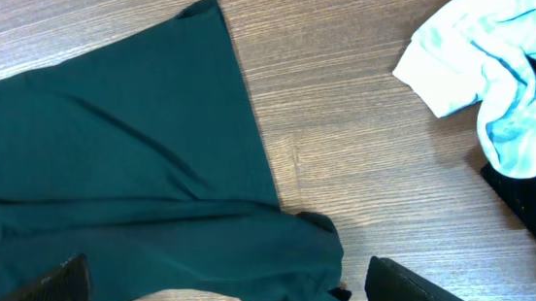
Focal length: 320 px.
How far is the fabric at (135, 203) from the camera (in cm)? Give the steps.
Real span ≈ 28.6 cm
Edge pixels: (132, 36), (138, 297)
Span in pixels = √((138 − 132)² + (297 − 36)²) = 261 px
Depth = focal length × real span / span in pixels = 320 × 28.6 / 261 = 35.1 cm
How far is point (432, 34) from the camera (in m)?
0.273
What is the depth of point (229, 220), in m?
0.323
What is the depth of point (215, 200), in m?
0.327
